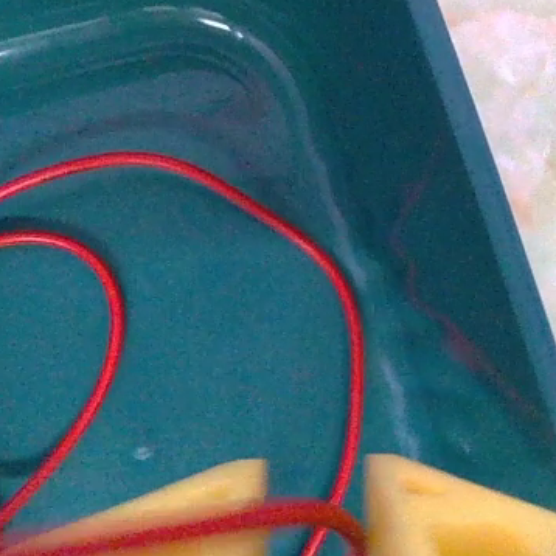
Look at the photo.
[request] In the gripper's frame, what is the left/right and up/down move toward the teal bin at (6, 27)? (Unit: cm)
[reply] Go 7.3 centimetres to the left and 6.0 centimetres up.
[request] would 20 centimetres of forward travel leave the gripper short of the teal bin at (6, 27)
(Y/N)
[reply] N
